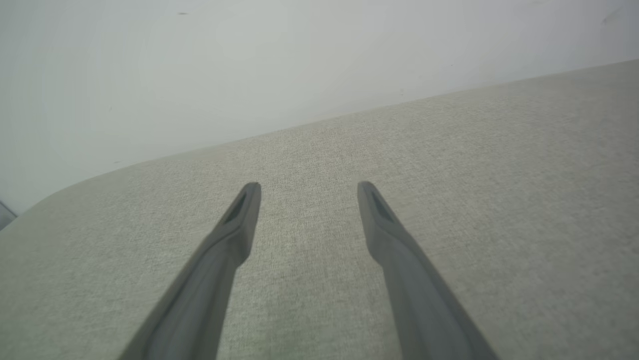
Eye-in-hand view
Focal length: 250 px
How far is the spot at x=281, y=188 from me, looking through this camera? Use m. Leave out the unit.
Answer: 0.213
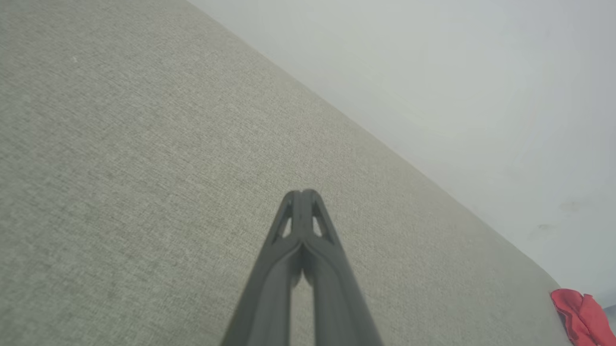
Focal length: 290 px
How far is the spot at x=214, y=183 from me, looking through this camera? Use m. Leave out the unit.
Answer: 0.218
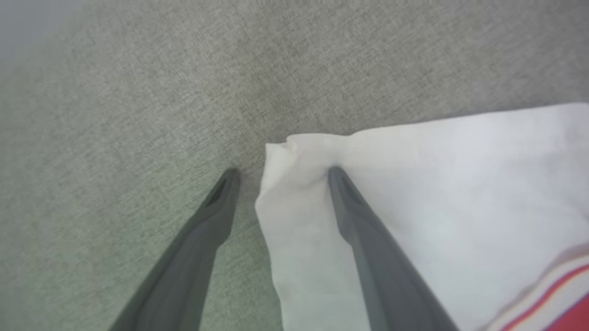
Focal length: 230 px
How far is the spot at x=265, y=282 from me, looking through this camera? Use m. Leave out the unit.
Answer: 0.091
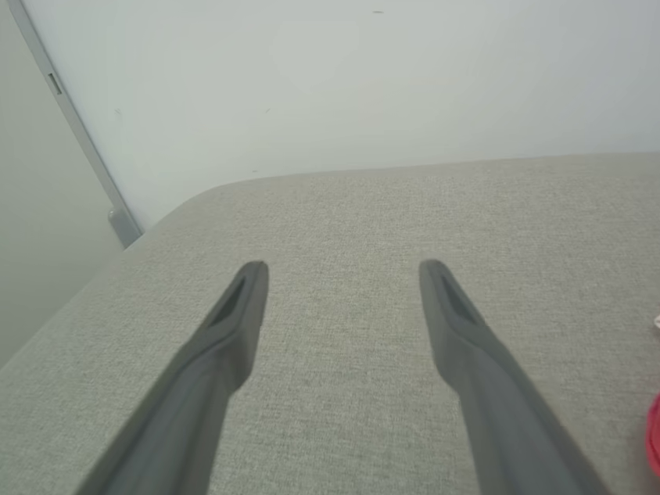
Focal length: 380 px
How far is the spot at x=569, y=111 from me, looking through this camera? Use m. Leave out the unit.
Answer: 0.544
